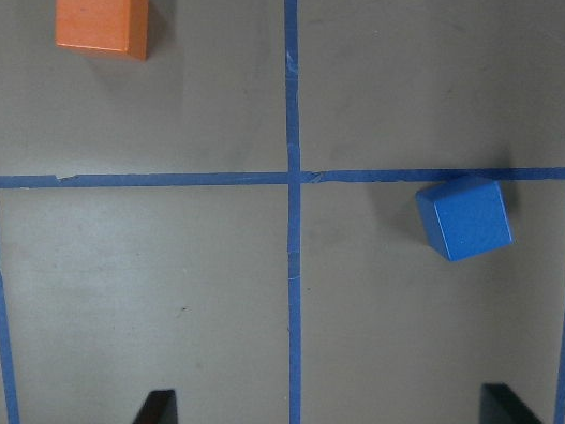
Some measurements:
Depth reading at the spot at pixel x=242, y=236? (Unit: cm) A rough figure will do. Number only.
41

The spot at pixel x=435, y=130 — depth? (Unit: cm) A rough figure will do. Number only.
40

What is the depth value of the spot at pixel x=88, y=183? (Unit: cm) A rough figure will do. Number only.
40

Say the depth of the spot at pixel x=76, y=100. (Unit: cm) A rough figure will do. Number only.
39

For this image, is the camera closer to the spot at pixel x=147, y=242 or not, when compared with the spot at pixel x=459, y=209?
No.

